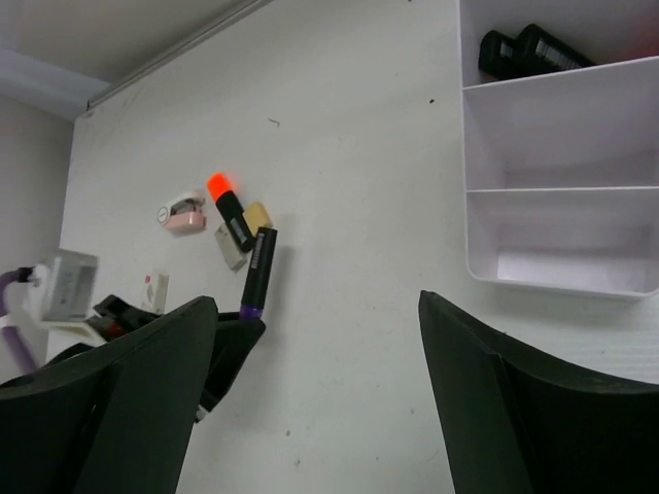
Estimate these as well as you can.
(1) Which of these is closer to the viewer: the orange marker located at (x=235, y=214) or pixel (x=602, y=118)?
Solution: pixel (x=602, y=118)
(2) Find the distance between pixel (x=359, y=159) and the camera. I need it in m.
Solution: approx. 0.383 m
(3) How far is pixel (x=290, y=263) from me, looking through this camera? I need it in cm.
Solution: approx. 41.0 cm
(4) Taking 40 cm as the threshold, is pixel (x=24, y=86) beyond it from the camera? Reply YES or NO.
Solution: YES
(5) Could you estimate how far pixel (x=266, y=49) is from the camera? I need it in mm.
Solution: approx. 483 mm
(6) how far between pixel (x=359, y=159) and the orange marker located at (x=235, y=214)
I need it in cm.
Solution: approx. 15.3 cm
